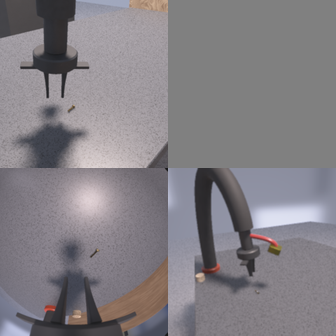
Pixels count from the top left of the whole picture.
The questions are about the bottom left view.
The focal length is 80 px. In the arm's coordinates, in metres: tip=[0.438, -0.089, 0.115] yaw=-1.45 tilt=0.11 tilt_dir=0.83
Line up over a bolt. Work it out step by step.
Bolt: at (95, 252)
Spot straight below the gripper: (77, 262)
Gap right in the picture ~ 0.035 m
Gap up in the picture ~ 0.026 m
Picture right, in the arm's axes = (cos(yaw), sin(yaw)) = (cos(-1.45), sin(-1.45)) = (0.121, -0.993)
Picture up, in the arm's axes = (-sin(yaw), cos(yaw)) = (0.993, 0.121)
Move = gap right * picture right + gap up * picture up = 0.035 * (0.121, -0.993) + 0.026 * (0.993, 0.121) = (0.030, -0.032) m
Goal = tip + move = (0.438, -0.089) + (0.030, -0.032) = (0.468, -0.121) m
Distance to move = sqrt(0.030**2 + (-0.032)**2) = 0.044 m
Already lined up (within 0.02 m)? 0.044 >= 0.02, so no
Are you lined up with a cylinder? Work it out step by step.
Cylinder: at (76, 314)
Spot straight below the gripper: (77, 262)
Gap right in the picture ~ 0.000 m
Gap up in the picture ~ -0.228 m
Picture right, in the arm's axes = (cos(yaw), sin(yaw)) = (cos(-1.45), sin(-1.45)) = (0.121, -0.993)
Picture up, in the arm's axes = (-sin(yaw), cos(yaw)) = (0.993, 0.121)
Move = gap right * picture right + gap up * picture up = 0.000 * (0.121, -0.993) + (-0.228) * (0.993, 0.121) = (-0.226, -0.028) m
Goal = tip + move = (0.438, -0.089) + (-0.226, -0.028) = (0.212, -0.117) m
Distance to move = sqrt((-0.226)**2 + (-0.028)**2) = 0.228 m
Lined up (within 0.02 m)? 0.228 >= 0.02, so no
